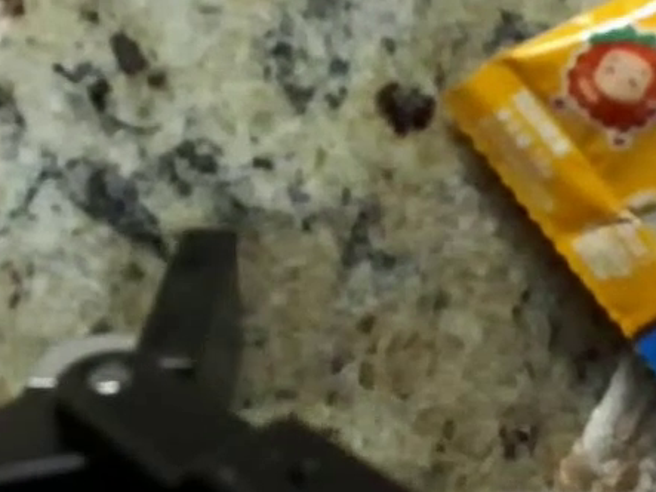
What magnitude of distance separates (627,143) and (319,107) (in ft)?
0.15

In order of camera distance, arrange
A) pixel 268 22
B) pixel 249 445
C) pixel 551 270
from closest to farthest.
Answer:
pixel 249 445, pixel 268 22, pixel 551 270

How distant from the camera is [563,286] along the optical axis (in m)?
0.18

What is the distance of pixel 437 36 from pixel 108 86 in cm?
5.0

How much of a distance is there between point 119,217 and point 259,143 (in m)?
0.02

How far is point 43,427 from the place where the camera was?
116 mm

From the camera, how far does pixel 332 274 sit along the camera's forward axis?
166 millimetres

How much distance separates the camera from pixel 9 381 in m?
0.15

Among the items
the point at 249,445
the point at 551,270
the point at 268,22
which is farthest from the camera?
the point at 551,270

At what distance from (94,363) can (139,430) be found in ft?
0.04

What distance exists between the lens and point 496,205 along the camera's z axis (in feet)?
0.56

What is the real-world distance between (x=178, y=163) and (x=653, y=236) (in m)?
0.07

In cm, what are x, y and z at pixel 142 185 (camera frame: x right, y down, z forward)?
(-2.6, -0.9, 15.2)

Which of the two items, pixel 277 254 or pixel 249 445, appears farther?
pixel 277 254

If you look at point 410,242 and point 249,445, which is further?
point 410,242

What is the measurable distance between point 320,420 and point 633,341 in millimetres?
51

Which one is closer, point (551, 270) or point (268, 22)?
point (268, 22)

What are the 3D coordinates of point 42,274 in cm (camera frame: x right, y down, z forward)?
(-4.0, 0.4, 15.1)

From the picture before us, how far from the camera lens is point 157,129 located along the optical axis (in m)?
0.15

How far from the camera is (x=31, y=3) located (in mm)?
141

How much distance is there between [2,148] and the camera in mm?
145

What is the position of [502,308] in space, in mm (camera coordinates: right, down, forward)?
(28, 10, 177)

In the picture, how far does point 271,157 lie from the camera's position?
6.21 inches
